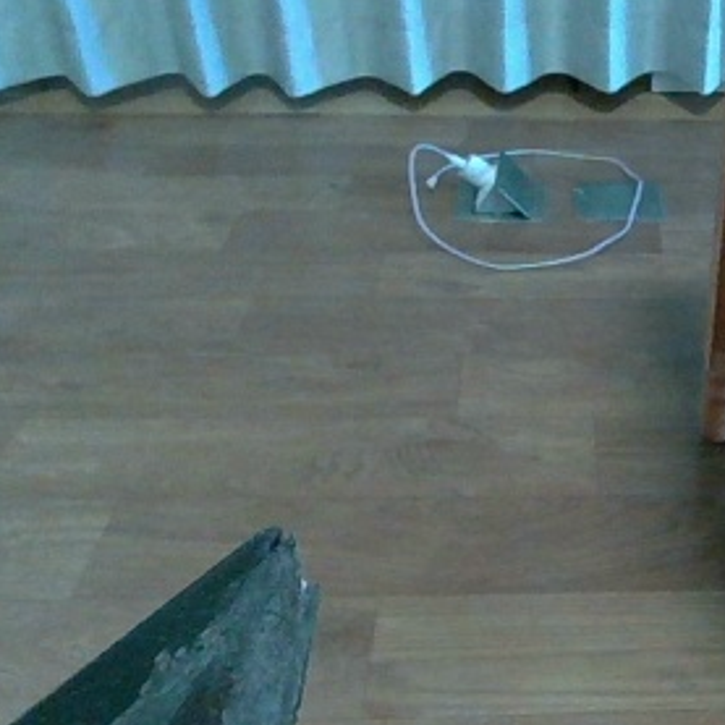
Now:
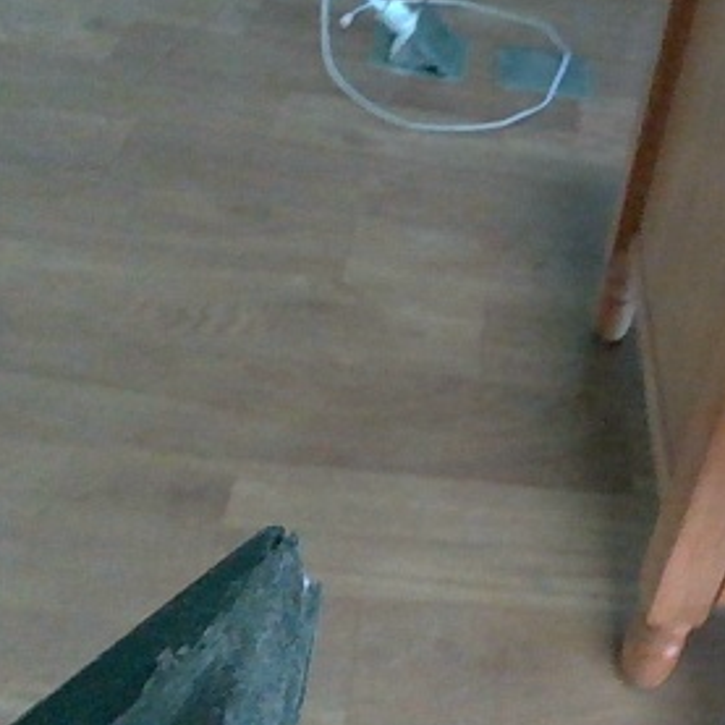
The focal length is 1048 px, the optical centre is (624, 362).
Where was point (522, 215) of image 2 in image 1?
[619, 335]
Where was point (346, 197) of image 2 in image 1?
[452, 341]
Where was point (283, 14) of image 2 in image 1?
[375, 185]
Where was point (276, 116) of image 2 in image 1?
[378, 276]
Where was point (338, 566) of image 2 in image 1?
[487, 688]
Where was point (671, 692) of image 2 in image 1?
out of view
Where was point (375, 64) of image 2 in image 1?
[463, 217]
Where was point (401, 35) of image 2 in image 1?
[484, 187]
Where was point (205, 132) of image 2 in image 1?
[316, 299]
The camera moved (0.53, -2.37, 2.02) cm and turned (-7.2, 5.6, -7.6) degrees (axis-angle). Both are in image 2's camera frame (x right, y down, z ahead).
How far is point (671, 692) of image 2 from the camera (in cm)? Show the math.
In image 1: out of view, so can't triangulate
Estimated depth: about 70.2 cm
